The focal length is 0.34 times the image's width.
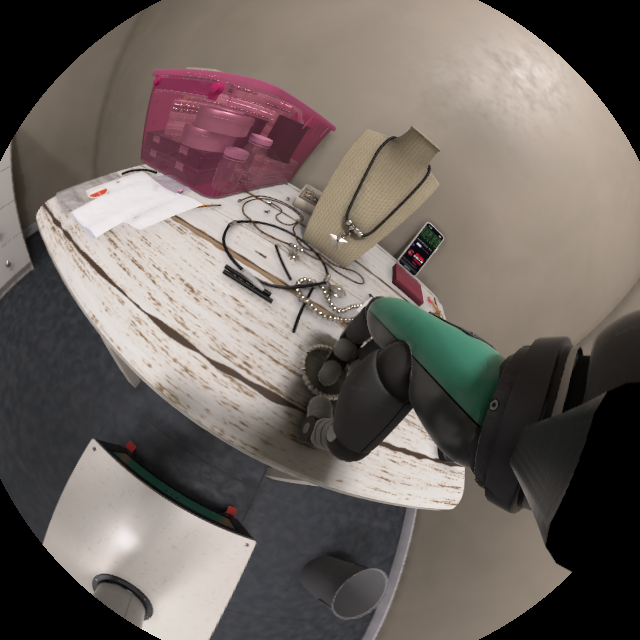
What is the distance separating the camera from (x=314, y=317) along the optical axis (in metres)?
0.259

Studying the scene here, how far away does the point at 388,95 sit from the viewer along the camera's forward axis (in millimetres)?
319

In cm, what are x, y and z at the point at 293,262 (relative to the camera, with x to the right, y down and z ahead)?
(-3.8, -8.3, 30.3)

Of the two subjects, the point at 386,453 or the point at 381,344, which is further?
the point at 386,453

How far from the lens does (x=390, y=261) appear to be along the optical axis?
0.543m

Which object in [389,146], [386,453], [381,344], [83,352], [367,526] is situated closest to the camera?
[381,344]

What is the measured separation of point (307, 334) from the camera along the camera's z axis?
0.779ft

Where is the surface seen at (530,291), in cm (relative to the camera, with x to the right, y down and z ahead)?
(73.9, -10.0, 49.3)

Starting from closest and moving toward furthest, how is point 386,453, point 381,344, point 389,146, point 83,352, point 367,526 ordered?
point 381,344 < point 386,453 < point 389,146 < point 83,352 < point 367,526

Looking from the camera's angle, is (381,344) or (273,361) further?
(273,361)

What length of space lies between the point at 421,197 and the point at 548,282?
644 mm

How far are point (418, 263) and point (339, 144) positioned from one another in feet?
1.330

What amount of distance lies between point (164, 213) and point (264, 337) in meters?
0.214

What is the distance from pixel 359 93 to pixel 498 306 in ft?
2.628

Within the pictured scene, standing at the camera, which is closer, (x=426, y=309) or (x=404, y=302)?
(x=404, y=302)

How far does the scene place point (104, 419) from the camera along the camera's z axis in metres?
0.429

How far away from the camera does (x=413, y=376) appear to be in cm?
8.1

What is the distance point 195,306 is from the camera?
181 millimetres

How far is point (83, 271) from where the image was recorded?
0.387ft

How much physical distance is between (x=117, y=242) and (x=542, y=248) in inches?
38.88

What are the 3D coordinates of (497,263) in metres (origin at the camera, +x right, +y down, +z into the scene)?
(0.559, -0.178, 0.500)

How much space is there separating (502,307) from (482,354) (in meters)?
0.781

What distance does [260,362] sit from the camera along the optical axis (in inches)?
7.37
